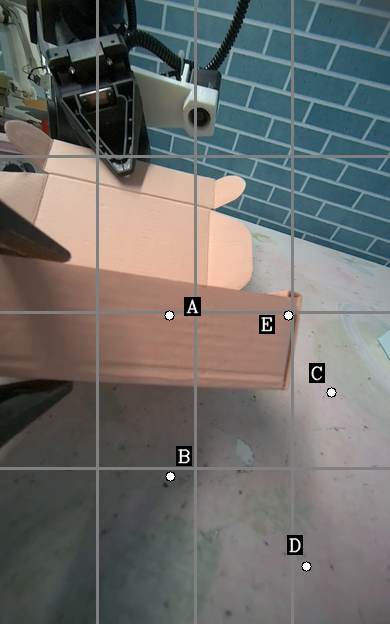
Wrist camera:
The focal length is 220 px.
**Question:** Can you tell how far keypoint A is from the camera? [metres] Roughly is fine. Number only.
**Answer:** 0.09

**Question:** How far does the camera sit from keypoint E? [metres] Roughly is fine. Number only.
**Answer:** 0.10

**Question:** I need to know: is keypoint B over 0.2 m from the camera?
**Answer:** no

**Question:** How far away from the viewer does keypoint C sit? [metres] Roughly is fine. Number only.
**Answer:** 0.19

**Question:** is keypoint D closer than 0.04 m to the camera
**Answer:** no

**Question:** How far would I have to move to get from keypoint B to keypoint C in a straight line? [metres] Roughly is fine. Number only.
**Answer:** 0.14

